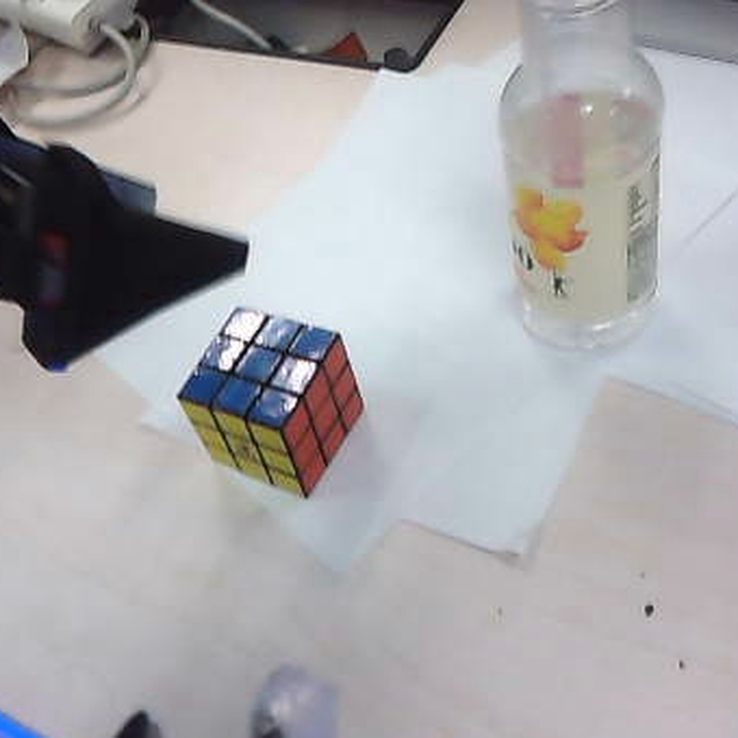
**If the image is given a quarter turn counterclockwise, would the cube at <272, 400> end up below or above the bottle at <580, 105>?**
below

**Reading the picture downward from its upper edge, which comes last, the bottle at <580, 105> or the cube at <272, 400>?**
the cube

**Which would be the incorrect pick if the instruction was 'take the one on the left in this view', the bottle at <580, 105> or the cube at <272, 400>?**
the bottle

